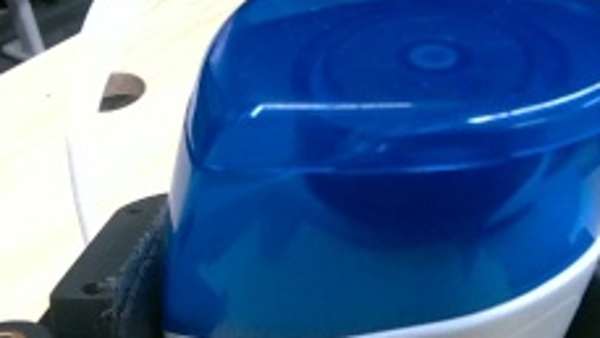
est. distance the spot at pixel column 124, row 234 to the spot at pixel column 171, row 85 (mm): 310
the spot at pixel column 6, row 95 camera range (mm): 372
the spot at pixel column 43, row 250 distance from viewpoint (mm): 266
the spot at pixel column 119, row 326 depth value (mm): 68
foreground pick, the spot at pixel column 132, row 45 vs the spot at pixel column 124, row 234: spot at pixel column 124, row 234
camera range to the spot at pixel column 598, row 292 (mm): 76
